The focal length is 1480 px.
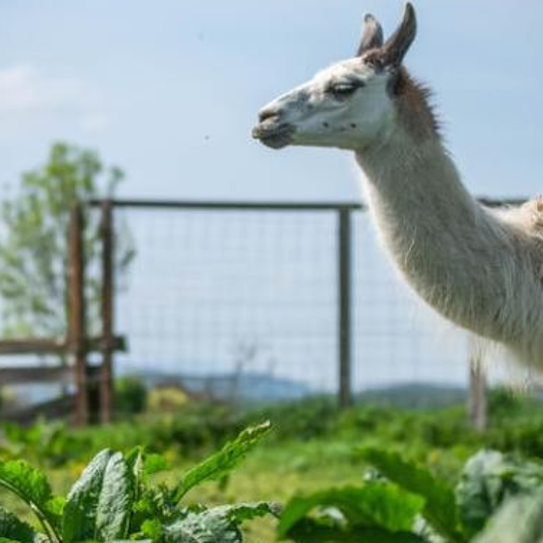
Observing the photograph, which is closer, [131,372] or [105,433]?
[105,433]

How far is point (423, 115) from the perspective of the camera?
5.78 metres

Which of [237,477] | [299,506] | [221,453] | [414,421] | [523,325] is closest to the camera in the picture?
[299,506]

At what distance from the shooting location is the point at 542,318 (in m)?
5.65

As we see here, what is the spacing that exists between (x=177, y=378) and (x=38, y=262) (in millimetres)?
5967

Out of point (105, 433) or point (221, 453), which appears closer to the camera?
point (221, 453)

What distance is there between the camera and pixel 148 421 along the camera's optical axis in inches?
480

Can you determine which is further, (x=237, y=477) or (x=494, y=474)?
(x=237, y=477)

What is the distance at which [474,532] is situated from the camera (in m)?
2.39

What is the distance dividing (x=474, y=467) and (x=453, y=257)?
3316 mm

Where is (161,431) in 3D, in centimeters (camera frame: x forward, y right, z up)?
(1144, -85, -124)

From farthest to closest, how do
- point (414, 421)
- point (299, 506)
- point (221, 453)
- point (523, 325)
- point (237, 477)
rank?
point (414, 421) → point (237, 477) → point (523, 325) → point (221, 453) → point (299, 506)

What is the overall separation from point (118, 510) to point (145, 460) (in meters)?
0.41

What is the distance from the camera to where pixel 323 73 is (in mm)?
5831

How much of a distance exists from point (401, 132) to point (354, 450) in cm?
346

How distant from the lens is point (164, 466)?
334 centimetres

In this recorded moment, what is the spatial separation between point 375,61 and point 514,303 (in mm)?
1085

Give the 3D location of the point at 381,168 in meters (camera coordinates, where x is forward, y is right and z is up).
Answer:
(5.72, 0.42, 0.40)

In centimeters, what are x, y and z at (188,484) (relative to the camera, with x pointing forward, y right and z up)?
(318, -18, -46)

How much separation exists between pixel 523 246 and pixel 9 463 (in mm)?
3167

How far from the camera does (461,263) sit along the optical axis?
5704 millimetres

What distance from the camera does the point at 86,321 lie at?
1327 cm

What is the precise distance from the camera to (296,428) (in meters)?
12.3
